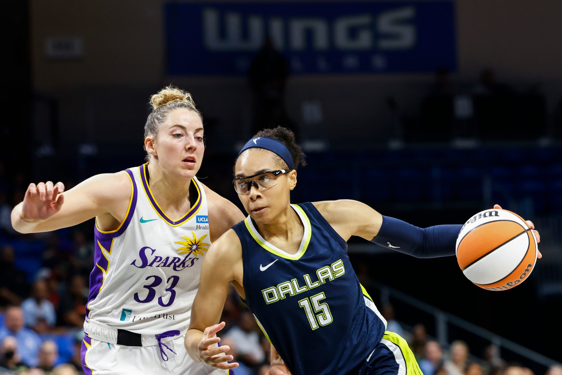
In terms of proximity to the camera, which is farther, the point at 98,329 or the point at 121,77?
the point at 121,77

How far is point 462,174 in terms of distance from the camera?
2269 cm

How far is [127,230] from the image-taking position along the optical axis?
6.31m

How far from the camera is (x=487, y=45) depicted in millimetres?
29469

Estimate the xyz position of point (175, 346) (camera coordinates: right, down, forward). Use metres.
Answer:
(-0.57, 0.85, 6.48)

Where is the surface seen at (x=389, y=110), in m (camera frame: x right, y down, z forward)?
(2.47, -1.75, 27.69)

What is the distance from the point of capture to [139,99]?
26797 millimetres

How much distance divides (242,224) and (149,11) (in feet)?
74.9

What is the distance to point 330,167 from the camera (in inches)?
866

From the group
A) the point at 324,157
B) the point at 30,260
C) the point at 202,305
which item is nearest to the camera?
the point at 202,305

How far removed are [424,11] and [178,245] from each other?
2325 cm

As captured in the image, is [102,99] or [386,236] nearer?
[386,236]

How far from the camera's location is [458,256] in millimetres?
6352

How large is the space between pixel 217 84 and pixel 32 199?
22778 mm

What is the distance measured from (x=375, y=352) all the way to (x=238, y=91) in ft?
73.8

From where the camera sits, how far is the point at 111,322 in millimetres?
6434

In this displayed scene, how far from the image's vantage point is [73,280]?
17.2 m

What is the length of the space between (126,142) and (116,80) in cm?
219

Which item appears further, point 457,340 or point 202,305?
point 457,340

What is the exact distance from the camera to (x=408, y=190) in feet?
76.2

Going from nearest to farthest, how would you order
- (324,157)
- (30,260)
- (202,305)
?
(202,305), (30,260), (324,157)

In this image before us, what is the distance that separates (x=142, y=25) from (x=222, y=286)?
23.2m

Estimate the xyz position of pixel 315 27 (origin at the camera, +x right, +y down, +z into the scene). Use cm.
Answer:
(81, -378, 2866)
